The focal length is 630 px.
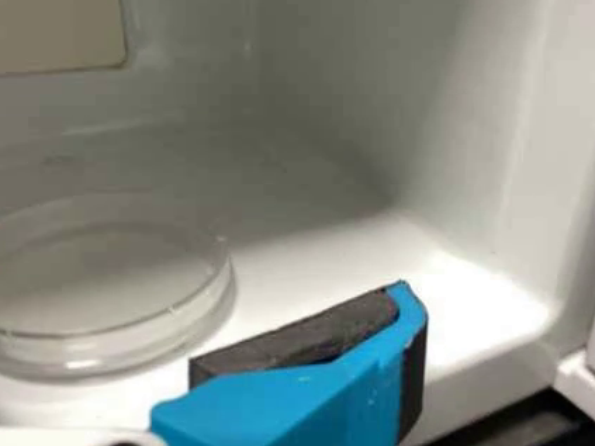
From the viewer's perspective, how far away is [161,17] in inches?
15.53

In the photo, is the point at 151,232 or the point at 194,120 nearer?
the point at 151,232

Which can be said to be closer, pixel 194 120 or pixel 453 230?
pixel 453 230

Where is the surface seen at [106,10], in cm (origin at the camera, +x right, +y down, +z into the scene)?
(-11.2, -12.5, 37.9)

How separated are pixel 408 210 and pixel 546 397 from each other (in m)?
0.106

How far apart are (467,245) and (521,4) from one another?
0.333 ft

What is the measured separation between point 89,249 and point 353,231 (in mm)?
120

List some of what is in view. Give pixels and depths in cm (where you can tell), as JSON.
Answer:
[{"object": "incubator", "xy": [445, 103], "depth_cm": 26.8}, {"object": "clear petri dish", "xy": [90, 276]}]

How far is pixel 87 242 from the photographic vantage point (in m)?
0.280

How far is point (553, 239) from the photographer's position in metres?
0.226

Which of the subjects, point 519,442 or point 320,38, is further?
point 320,38

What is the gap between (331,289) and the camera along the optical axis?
26.0 centimetres

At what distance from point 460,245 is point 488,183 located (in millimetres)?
37

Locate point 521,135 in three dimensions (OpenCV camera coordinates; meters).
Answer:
(0.082, -0.032, 0.229)

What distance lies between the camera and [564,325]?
23.9cm

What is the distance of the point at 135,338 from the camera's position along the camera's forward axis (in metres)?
0.214

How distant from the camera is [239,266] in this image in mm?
276

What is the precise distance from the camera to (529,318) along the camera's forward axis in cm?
23.8
